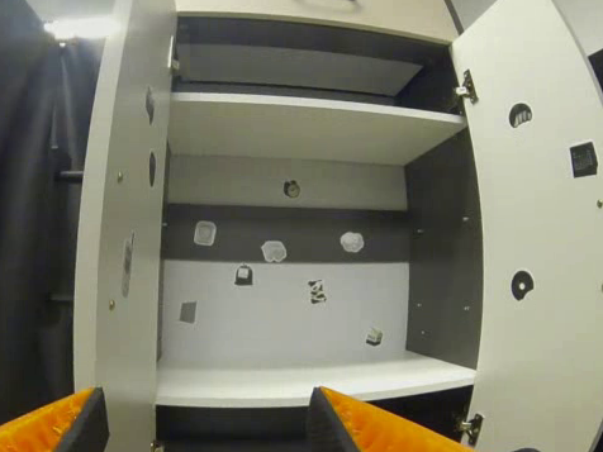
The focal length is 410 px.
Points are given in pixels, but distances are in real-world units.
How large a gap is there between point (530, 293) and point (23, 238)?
3.395 feet

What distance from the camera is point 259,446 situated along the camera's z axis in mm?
627

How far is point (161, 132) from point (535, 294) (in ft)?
1.642

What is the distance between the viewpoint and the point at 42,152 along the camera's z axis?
917 mm

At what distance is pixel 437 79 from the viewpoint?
2.208 ft

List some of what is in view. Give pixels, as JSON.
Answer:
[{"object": "white shoe cabinet", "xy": [312, 380]}]

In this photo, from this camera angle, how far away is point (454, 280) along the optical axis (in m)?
0.628

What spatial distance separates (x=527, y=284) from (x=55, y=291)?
3.331 ft

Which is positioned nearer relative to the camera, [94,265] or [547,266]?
[94,265]

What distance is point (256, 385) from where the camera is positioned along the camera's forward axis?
0.521 meters

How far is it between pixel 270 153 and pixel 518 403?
628 millimetres

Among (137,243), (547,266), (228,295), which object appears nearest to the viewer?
(137,243)

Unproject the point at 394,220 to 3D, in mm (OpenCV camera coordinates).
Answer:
(191, -10, 809)

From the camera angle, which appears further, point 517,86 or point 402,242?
point 402,242

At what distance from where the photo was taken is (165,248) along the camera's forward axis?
694mm

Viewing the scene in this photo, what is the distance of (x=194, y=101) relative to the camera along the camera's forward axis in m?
0.533

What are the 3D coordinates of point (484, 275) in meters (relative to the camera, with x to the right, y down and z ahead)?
(0.270, 0.081, 0.545)

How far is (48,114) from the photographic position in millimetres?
943
